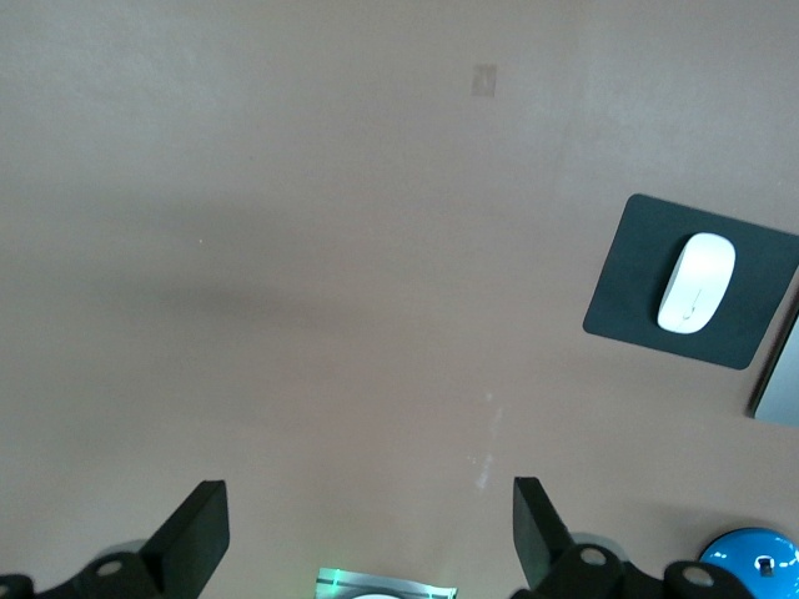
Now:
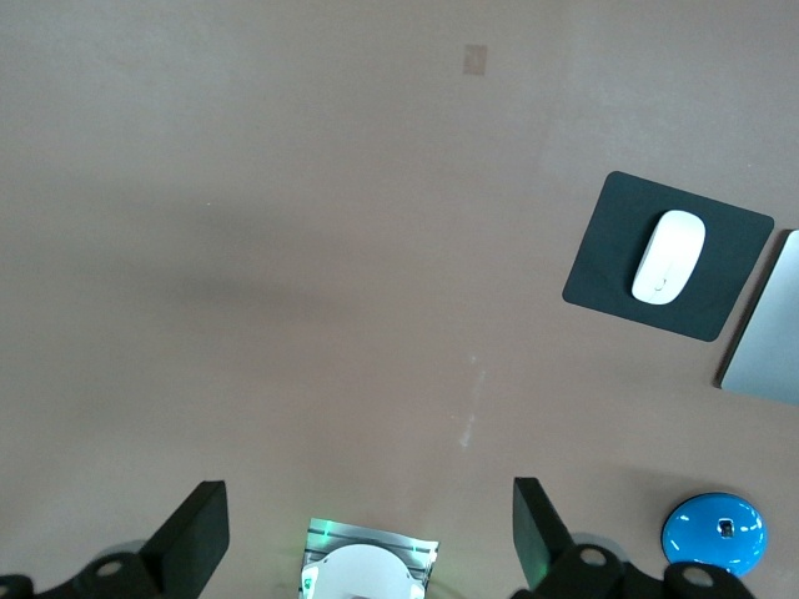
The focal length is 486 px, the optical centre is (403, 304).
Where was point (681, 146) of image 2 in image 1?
[706, 165]
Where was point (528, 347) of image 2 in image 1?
[548, 382]
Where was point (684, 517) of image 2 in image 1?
[719, 554]
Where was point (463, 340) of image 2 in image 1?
[478, 376]
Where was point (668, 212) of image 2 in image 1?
[695, 236]
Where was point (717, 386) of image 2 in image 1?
[750, 416]
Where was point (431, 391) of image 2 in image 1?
[445, 431]
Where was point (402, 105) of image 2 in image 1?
[407, 130]
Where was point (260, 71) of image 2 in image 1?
[252, 99]
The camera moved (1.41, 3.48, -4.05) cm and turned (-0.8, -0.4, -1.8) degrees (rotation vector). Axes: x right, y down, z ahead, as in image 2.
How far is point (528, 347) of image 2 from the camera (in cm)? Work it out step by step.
In image 1: (548, 382)
Lens distortion: small
Corrected for the turn = (548, 382) rotated by (0.8, 0.4, 1.8) degrees = (549, 380)
Shift in y = 380 - 347 = 33 px
Pixels from centre = 380 - 304 = 76 px
Depth = (focal length * move down - pixels from centre * move ahead) / shift = (486 * 3.48 - 76 * (-4.05)) / 33 = (1691.28 - (-307.8)) / 33 = 1999.08 / 33 = 60.6 cm
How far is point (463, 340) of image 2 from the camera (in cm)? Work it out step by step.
In image 1: (478, 376)
Lens distortion: small
Corrected for the turn = (478, 376) rotated by (0.8, 0.4, 1.8) degrees = (479, 372)
Shift in y = 372 - 340 = 32 px
Pixels from centre = 372 - 304 = 68 px
Depth = (focal length * move down - pixels from centre * move ahead) / shift = (486 * 3.48 - 68 * (-4.05)) / 32 = (1691.28 - (-275.4)) / 32 = 1966.68 / 32 = 61.5 cm
